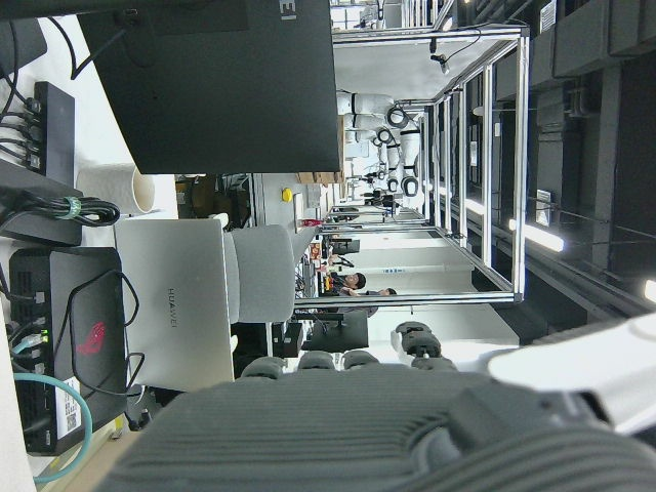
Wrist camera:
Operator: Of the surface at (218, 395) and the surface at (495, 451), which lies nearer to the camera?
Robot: The surface at (495, 451) is in front.
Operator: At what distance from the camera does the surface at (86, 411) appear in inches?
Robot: I'd say 24.4in.
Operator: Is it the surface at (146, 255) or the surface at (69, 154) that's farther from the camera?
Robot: The surface at (146, 255) lies farther out.
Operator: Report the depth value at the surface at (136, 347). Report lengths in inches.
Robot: Close to 32.9in.
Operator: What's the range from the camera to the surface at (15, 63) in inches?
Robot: About 23.6in from the camera.
